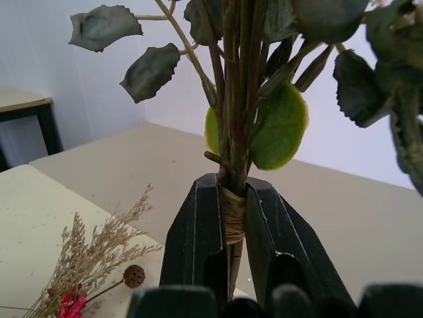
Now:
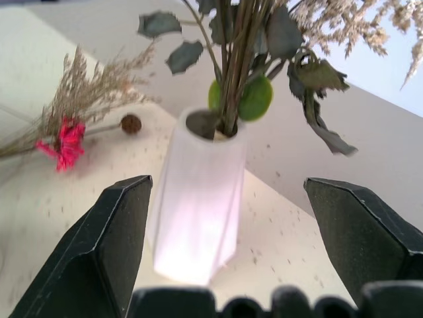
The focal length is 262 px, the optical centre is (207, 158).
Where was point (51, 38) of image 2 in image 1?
[52, 191]
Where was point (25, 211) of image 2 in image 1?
out of view
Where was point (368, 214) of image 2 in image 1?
on the gripper
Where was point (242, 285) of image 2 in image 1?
out of view
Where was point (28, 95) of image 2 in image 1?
[28, 262]
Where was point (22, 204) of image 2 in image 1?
out of view
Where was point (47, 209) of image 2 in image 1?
out of view
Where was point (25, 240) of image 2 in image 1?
out of view
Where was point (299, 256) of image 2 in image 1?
out of view
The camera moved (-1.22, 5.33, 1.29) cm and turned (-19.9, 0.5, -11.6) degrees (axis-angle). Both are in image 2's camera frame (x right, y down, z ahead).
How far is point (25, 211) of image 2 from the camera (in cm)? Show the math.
In image 1: out of view, so can't triangulate
Depth ≈ 24.8 cm
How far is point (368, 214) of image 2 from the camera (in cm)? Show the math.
In image 1: it moves with the camera, so can't triangulate
Depth ≈ 6.9 cm
